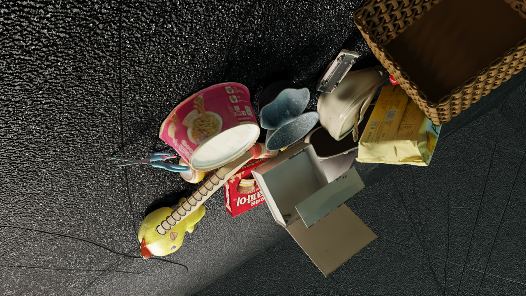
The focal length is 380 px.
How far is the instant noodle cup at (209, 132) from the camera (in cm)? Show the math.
Opposite edges: (159, 137), (249, 92)
Real size ≈ 17.8 cm
Size in the image = √((249 − 159)² + (137 − 92)²) = 101 px
Distance from the camera = focal length × real size / size in the image = 380 × 17.8 / 101 = 67.0 cm
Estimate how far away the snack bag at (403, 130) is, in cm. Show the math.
Opposite edges: (365, 127), (441, 127)
Real size ≈ 17.2 cm
Size in the image = 441 − 365 = 76 px
Distance from the camera = focal length × real size / size in the image = 380 × 17.2 / 76 = 86.0 cm
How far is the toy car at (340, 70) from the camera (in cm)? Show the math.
Opposite edges: (351, 51), (321, 92)
Real size ≈ 10.3 cm
Size in the image = √((351 − 321)² + (92 − 51)²) = 51 px
Distance from the camera = focal length × real size / size in the image = 380 × 10.3 / 51 = 76.7 cm
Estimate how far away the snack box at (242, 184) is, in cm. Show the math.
Opposite edges: (266, 159), (232, 216)
Real size ≈ 18.0 cm
Size in the image = √((266 − 232)² + (216 − 159)²) = 66 px
Distance from the camera = focal length × real size / size in the image = 380 × 18.0 / 66 = 103.6 cm
